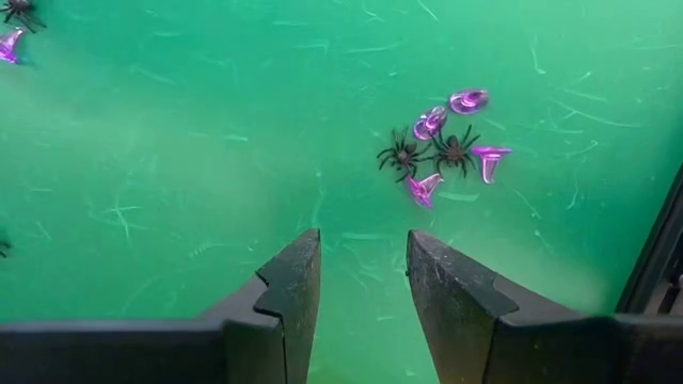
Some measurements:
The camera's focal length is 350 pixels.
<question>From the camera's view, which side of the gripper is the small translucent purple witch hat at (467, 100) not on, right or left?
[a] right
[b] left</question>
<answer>b</answer>
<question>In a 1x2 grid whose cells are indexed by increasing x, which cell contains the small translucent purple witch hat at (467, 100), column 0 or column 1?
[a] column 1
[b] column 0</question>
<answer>a</answer>
